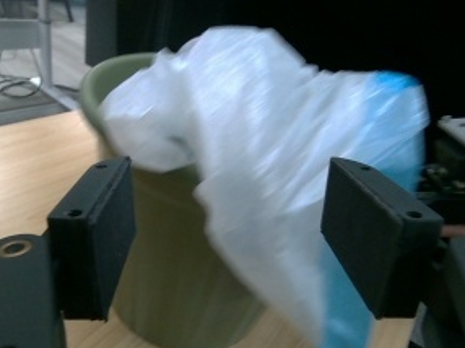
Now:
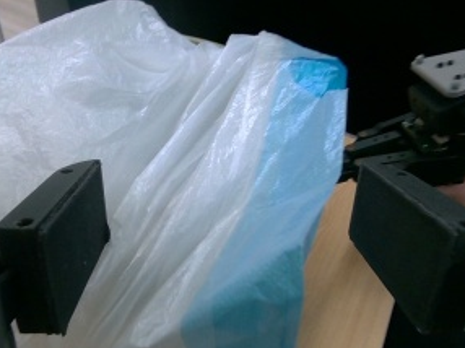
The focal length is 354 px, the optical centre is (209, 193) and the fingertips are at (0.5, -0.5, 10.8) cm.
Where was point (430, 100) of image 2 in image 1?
[454, 151]
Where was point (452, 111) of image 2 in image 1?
out of view
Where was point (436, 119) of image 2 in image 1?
[459, 165]
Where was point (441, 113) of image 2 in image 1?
[463, 160]
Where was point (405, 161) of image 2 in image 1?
[429, 199]
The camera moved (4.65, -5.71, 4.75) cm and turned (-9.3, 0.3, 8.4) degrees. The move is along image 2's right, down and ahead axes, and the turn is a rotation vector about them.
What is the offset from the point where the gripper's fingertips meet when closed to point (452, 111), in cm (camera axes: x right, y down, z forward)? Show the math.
Match in image 1: out of view, so can't triangulate
Depth ≈ 25.3 cm
Right of the camera ≈ 17.6 cm
Down from the camera ≈ -5.9 cm
From the fingertips = (right, down, depth) - fingertips = (17.6, -5.9, 25.3) - (0.5, -0.5, 10.8) = (17.1, -5.4, 14.5) cm
Between the fingers? no
